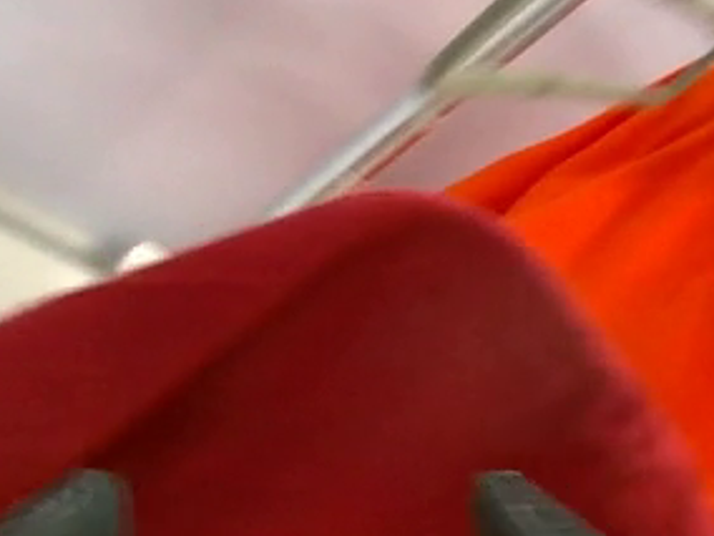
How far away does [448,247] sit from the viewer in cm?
20.2

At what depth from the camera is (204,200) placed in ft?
2.426

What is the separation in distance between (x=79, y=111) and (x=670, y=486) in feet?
1.839

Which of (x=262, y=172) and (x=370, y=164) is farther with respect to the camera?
(x=262, y=172)

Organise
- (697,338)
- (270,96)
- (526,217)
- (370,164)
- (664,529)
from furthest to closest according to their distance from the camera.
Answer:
(270,96), (526,217), (697,338), (370,164), (664,529)

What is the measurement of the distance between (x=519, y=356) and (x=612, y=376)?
0.019 m

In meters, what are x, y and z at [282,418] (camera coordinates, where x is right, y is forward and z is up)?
(-0.016, 0.208, -0.032)

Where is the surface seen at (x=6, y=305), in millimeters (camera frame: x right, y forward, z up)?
(-225, 624, -24)

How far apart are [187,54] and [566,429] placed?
1.695 ft

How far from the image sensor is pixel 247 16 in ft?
2.125

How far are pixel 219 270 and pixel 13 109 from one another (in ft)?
1.663

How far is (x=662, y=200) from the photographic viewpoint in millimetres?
589

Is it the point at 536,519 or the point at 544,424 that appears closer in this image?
the point at 536,519

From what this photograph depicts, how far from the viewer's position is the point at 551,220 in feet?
2.036

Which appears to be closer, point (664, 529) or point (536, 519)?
point (536, 519)

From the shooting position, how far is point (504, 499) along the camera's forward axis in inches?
5.27

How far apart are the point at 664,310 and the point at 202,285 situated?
0.419 metres

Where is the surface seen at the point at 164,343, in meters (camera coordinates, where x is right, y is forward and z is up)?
(-0.040, 0.203, -0.016)

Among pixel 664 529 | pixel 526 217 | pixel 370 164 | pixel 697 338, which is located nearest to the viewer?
pixel 664 529

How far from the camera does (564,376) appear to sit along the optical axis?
0.194 meters

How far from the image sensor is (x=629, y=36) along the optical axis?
682 mm

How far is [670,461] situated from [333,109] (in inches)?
21.27

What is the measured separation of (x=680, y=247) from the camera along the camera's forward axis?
574 mm
